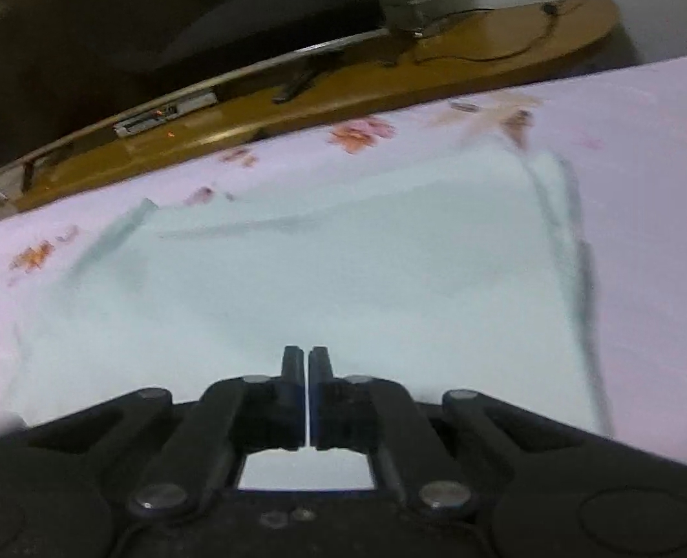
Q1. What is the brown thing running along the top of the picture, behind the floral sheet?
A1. A long wooden stand or table

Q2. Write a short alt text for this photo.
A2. A black robot gripper hovers over a pale cloth laid on a pink floral sheet.

Q3. How far does the camera sit from the long wooden stand @ column 479, row 64?
A3. About 28.3 inches.

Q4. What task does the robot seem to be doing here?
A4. Probably folding or spreading a cloth

Q5. Is it the spot at column 178, row 299 or the spot at column 221, row 30 that's farther from the camera?
A5. The spot at column 221, row 30.

